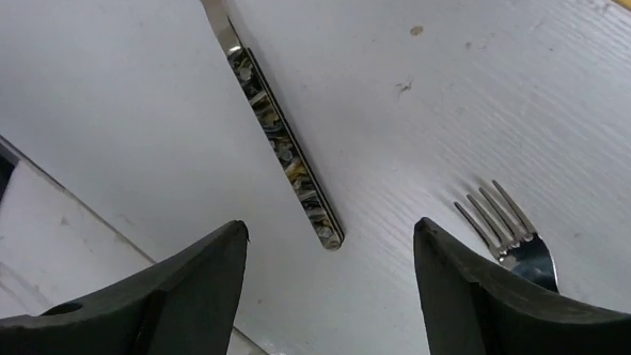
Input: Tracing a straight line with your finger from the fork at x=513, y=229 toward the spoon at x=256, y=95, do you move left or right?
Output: left
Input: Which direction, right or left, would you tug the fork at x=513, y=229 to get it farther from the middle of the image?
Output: right
